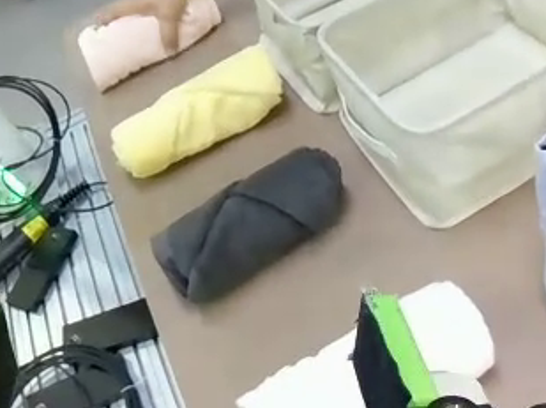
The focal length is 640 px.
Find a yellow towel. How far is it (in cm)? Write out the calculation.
Pixel: (237, 90)
Opposite edges: (118, 160), (277, 71)
Apparent span = √((277 - 118)² + (160 - 71)²) = 182 px
Real span ≈ 22.2 cm
Depth = focal length × real span / apparent span = 640 × 22.2 / 182 = 78.1 cm
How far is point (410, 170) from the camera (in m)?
0.577
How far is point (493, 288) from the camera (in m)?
0.533
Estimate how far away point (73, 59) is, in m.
1.129
